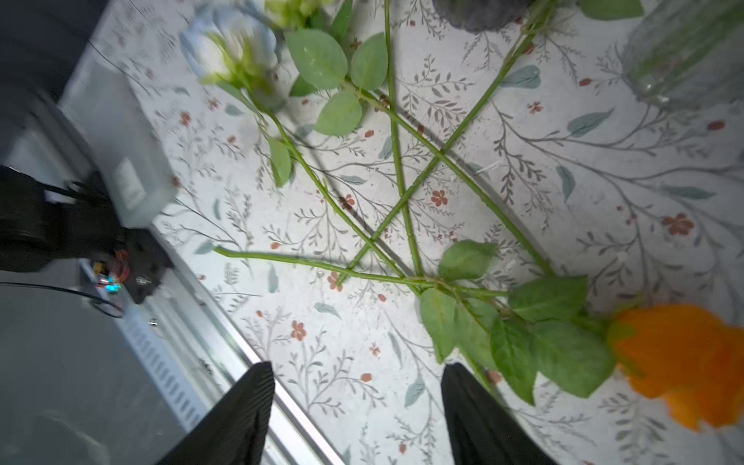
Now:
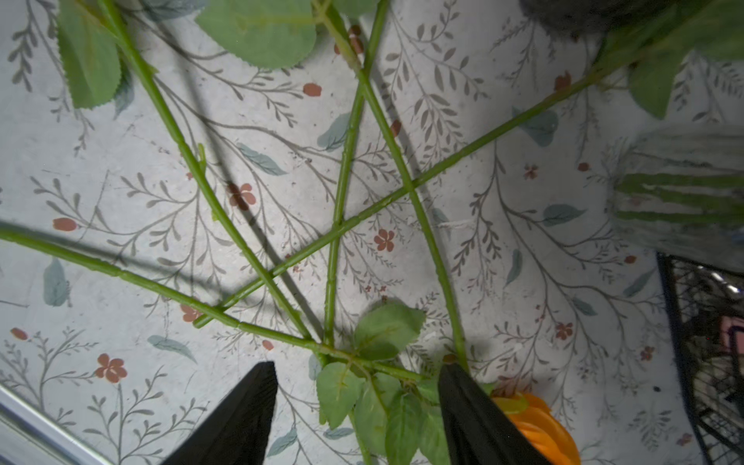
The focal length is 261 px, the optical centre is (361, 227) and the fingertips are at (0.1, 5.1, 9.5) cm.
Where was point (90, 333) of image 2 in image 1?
[287, 307]
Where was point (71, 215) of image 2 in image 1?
[277, 240]
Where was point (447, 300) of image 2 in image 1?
[509, 227]
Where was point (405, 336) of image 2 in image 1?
[481, 261]
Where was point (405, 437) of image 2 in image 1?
[516, 357]
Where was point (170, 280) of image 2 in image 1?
[320, 263]
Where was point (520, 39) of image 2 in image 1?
[480, 46]
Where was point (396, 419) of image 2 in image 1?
[500, 338]
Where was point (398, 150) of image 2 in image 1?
[425, 139]
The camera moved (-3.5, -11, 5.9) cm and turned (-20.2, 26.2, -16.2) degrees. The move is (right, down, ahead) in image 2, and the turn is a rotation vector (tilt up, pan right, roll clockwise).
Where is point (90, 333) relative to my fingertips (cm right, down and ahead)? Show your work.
Match in image 1: (287, 307)
Lens distortion: small
Without the rotation = (287, 307) rotated by (20.2, -26.2, 16.2) degrees = (120, 171)
Parallax in y = 171 - 333 = -162 px
Pixels from centre = 171 - 227 = -56 px
Depth = (focal length * move down - pixels from centre * move ahead) / parallax = (261 * (-11) - (-56) * 5.9) / (-162) = (-2871 - (-330.4)) / (-162) = -2540.6 / (-162) = 15.7 cm
Right of the camera ~ -16.3 cm
Down from the camera ~ 6.0 cm
Offset = (right, down, depth) - fingertips = (-16.3, 6.0, 15.7) - (0.1, 5.1, 9.5) = (-16.4, 0.9, 6.2) cm
Between the fingers? no
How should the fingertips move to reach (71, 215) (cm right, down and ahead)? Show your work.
Match in image 1: (277, 240)
Lens distortion: small
Without the rotation = (277, 240) rotated by (20.2, -26.2, 16.2) degrees = (110, 75)
Parallax in y = 75 - 215 = -140 px
Pixels from centre = 75 - 227 = -152 px
Depth = (focal length * move down - pixels from centre * move ahead) / parallax = (261 * (-11) - (-152) * 5.9) / (-140) = (-2871 - (-896.8)) / (-140) = -1974.2 / (-140) = 14.1 cm
Right of the camera = (x - centre x) * depth / focal length = (71 - 361) * 14.1 / 261 = -15.7 cm
Down from the camera = (y - centre y) * depth / focal length = (215 - 227) * 14.1 / 261 = -0.6 cm
Offset = (right, down, depth) - fingertips = (-15.7, -0.6, 14.1) - (0.1, 5.1, 9.5) = (-15.8, -5.7, 4.6) cm
Between the fingers? no
